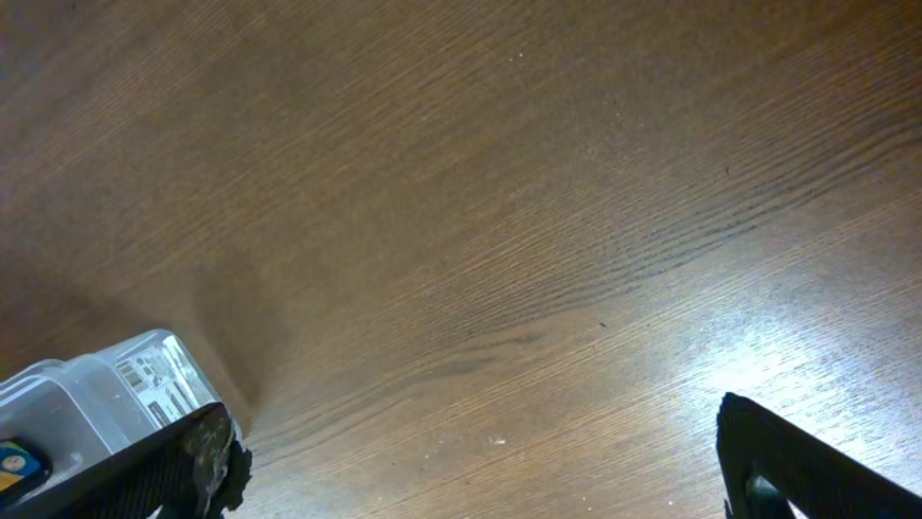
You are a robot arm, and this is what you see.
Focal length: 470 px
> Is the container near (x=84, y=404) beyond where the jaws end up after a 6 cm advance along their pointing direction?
yes
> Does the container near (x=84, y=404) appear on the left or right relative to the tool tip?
From what I can see, left.
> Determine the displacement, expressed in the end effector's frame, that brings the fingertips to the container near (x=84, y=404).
You'd move 21.4 cm left, 11.5 cm down and 13.2 cm forward.
